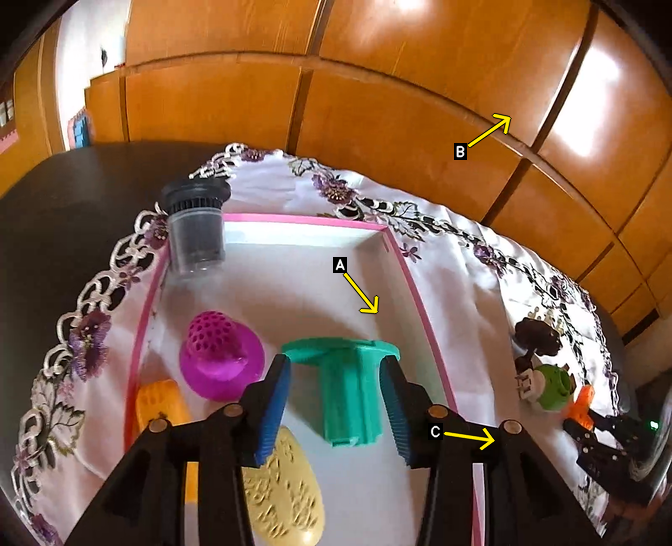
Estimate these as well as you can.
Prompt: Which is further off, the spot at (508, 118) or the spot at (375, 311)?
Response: spot at (508, 118)

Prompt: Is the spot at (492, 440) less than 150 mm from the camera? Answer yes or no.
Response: Yes.

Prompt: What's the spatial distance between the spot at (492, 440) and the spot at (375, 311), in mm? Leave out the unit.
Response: 147

